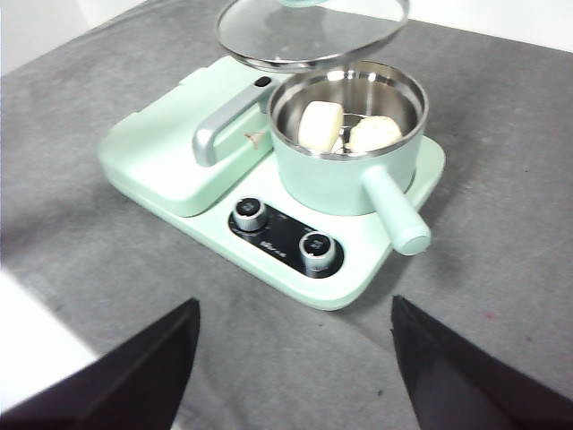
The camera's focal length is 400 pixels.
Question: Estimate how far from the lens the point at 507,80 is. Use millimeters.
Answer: 636

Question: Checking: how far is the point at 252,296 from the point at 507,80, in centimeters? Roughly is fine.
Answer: 52

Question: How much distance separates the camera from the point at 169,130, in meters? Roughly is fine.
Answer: 0.48

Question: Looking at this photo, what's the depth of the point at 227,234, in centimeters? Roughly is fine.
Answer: 42

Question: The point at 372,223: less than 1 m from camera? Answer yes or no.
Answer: yes

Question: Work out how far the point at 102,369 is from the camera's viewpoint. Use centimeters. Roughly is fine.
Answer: 8

